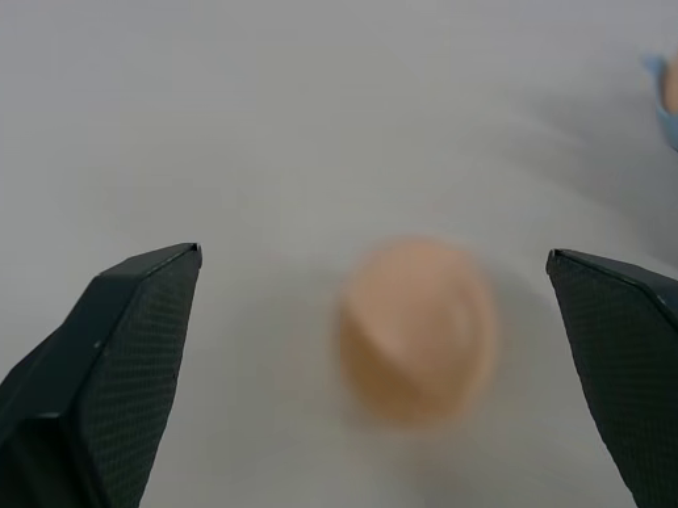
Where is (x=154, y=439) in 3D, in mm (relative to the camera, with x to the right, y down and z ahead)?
(-27, 28, 77)

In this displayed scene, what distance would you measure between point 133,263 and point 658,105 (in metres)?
0.192

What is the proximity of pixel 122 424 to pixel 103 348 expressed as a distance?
0.038 feet

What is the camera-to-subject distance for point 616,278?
0.258ft

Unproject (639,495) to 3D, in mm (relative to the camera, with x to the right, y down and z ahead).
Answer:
(42, 34, 73)

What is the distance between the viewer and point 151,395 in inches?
2.99

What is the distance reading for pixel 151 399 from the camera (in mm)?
76

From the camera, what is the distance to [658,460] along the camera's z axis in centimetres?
6.9

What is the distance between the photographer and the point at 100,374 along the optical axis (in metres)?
0.062

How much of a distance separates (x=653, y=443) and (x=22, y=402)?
0.079 meters

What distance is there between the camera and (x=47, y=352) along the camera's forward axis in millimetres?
63

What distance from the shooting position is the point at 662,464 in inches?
2.68

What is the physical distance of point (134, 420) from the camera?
0.232ft

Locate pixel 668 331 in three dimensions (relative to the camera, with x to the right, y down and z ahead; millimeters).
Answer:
(43, 10, 67)

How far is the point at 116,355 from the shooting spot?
0.065 meters
